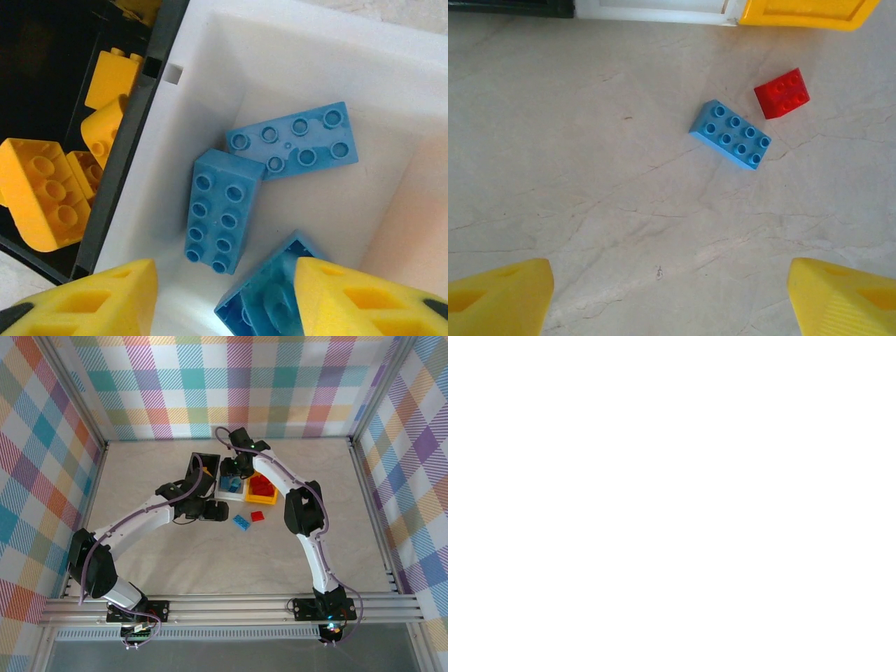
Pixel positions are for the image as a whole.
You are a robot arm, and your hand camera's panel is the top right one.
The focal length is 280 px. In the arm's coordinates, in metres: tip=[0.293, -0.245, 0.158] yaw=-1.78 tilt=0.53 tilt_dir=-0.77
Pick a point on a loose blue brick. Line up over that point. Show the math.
Loose blue brick: pixel (730, 133)
Going straight down, the gripper lands at: (619, 211)
Error right in the picture ≈ 0.089 m
Error up in the picture ≈ 0.062 m
Picture right, in the arm's axes = (cos(yaw), sin(yaw)) = (cos(-1.78), sin(-1.78)) = (-0.208, -0.978)
Picture up, in the arm's axes = (-sin(yaw), cos(yaw)) = (0.978, -0.208)
Move = error right × picture right + error up × picture up = 0.089 × (-0.208, -0.978) + 0.062 × (0.978, -0.208) = (0.042, -0.100) m
Target = tip + move = (0.293, -0.245) + (0.042, -0.100) = (0.335, -0.345) m
Distance to move = √(0.042² + (-0.100)²) = 0.108 m
Lined up to begin with (within 0.02 m)? 0.108 ≥ 0.02, so no
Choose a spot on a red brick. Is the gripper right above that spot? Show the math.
Red brick: pixel (783, 94)
Going straight down, the gripper lands at: (619, 211)
Error right in the picture ≈ 0.139 m
Error up in the picture ≈ 0.097 m
Picture right, in the arm's axes = (cos(yaw), sin(yaw)) = (cos(-1.78), sin(-1.78)) = (-0.208, -0.978)
Picture up, in the arm's axes = (-sin(yaw), cos(yaw)) = (0.978, -0.208)
Move = error right × picture right + error up × picture up = 0.139 × (-0.208, -0.978) + 0.097 × (0.978, -0.208) = (0.066, -0.156) m
Target = tip + move = (0.293, -0.245) + (0.066, -0.156) = (0.359, -0.401) m
Distance to move = √(0.066² + (-0.156)²) = 0.169 m
Lined up (within 0.02 m)? 0.169 ≥ 0.02, so no
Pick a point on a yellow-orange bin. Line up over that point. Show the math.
Yellow-orange bin: pixel (798, 11)
Going straight down, the gripper lands at: (619, 211)
Error right in the picture ≈ 0.138 m
Error up in the picture ≈ 0.159 m
Picture right, in the arm's axes = (cos(yaw), sin(yaw)) = (cos(-1.78), sin(-1.78)) = (-0.208, -0.978)
Picture up, in the arm's axes = (-sin(yaw), cos(yaw)) = (0.978, -0.208)
Move = error right × picture right + error up × picture up = 0.138 × (-0.208, -0.978) + 0.159 × (0.978, -0.208) = (0.127, -0.168) m
Target = tip + move = (0.293, -0.245) + (0.127, -0.168) = (0.420, -0.413) m
Distance to move = √(0.127² + (-0.168)²) = 0.211 m
Lined up to begin with (within 0.02 m)? 0.211 ≥ 0.02, so no
